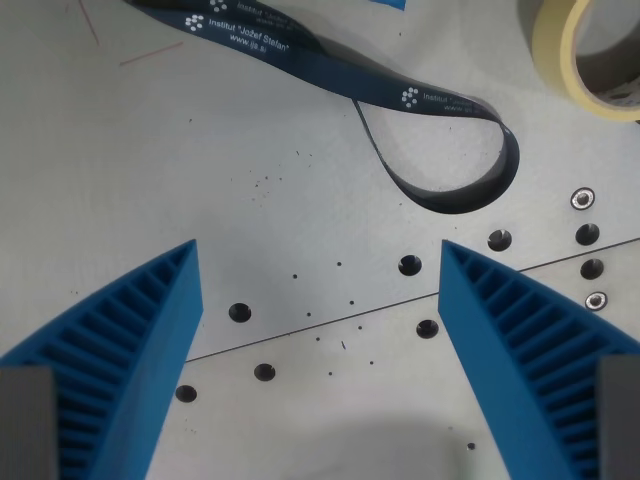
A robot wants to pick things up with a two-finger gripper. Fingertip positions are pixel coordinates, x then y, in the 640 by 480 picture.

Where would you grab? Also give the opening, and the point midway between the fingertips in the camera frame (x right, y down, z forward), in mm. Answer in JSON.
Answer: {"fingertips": [[487, 169], [521, 189]], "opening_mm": 31, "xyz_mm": [133, -49, 444]}

